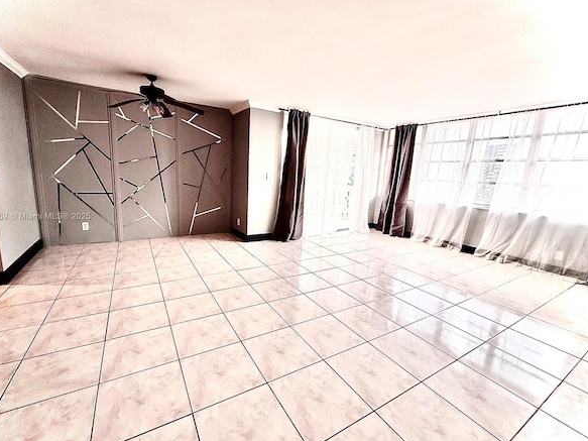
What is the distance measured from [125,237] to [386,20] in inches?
177

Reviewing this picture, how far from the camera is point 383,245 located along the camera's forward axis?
4.91 meters

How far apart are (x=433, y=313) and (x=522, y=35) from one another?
240 centimetres

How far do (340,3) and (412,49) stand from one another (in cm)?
93

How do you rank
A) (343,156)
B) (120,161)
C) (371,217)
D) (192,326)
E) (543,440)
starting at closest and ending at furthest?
(543,440) → (192,326) → (120,161) → (343,156) → (371,217)

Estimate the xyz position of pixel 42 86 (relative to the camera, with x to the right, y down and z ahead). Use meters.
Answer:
(-3.42, -1.83, 3.40)

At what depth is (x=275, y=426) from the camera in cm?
135

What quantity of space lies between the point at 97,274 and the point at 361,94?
3.99 m

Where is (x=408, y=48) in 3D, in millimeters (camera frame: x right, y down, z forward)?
(985, -1477, 2264)

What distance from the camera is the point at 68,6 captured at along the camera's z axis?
5.90 ft

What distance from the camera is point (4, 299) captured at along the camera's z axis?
2.30 m

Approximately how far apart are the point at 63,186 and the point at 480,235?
22.0 ft

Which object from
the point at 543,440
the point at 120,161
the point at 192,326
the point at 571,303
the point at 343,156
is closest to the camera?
the point at 543,440

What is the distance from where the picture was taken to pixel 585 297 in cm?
322

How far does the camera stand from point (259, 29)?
2.05m

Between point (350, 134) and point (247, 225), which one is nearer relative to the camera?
point (247, 225)

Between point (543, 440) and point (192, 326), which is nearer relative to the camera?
point (543, 440)

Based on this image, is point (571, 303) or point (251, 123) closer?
point (571, 303)

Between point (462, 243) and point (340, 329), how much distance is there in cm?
374

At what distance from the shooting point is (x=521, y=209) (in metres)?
4.15

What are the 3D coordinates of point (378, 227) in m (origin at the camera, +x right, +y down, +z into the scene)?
(1.98, 0.16, 6.21)

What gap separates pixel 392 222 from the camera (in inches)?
225

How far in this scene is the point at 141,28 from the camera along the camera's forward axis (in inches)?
81.1
